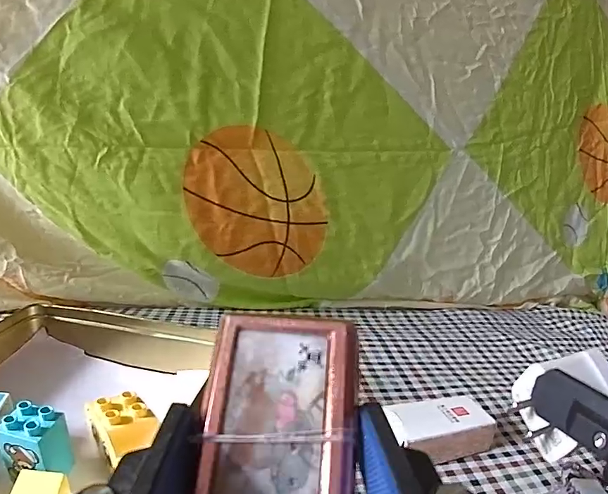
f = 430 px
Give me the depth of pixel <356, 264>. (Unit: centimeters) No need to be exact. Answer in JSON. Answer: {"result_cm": 49}
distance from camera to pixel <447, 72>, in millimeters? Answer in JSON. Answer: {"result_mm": 468}
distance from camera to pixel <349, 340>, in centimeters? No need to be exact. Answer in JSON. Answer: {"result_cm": 12}
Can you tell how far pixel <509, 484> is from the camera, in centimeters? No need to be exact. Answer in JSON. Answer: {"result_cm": 23}
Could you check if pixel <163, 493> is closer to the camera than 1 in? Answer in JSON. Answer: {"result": false}
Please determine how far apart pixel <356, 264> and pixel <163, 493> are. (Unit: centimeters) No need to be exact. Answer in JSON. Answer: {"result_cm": 42}
